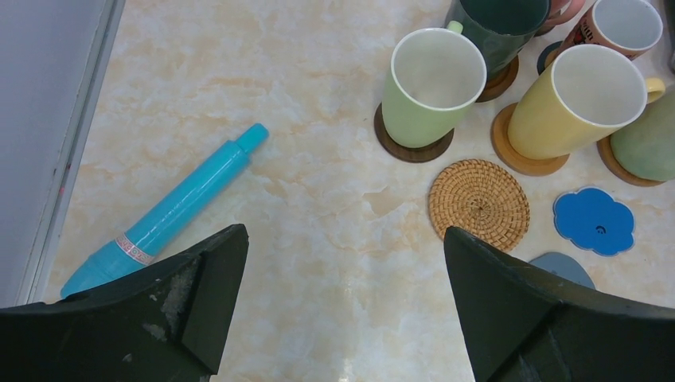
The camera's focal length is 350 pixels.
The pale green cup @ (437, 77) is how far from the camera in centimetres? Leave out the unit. 33.3
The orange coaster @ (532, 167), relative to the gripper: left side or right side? right
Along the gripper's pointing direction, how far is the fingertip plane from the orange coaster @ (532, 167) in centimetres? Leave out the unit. 18.0
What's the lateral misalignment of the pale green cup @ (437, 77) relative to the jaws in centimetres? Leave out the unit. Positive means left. -9.1
